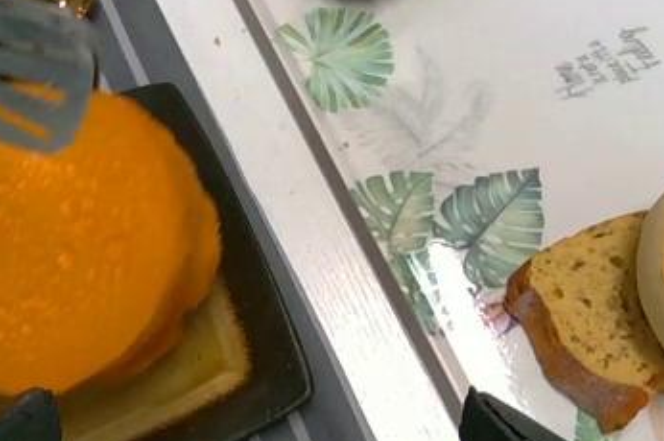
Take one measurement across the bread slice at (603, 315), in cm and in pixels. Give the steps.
Actual size ~ 8.2 cm
Edge pixels: (564, 238), (647, 403)
Size in the image = sqrt((647 - 564)**2 + (403 - 238)**2) = 185 px
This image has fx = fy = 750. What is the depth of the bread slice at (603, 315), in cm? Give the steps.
Depth = focal length * actual size / size in the image = 750 * 8.2 / 185 = 33.2 cm
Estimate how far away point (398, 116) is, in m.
0.40
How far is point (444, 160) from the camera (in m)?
0.39
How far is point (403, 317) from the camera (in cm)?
37.0
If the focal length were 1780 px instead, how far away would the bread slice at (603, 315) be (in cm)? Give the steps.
Depth = focal length * actual size / size in the image = 1780 * 8.2 / 185 = 78.9 cm
